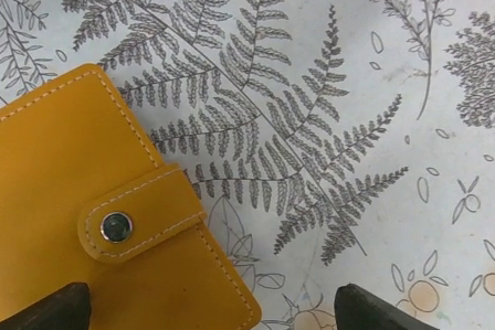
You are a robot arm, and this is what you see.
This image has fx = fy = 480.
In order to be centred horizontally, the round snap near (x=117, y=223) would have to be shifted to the right.
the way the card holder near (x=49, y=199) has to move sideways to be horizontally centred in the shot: right.
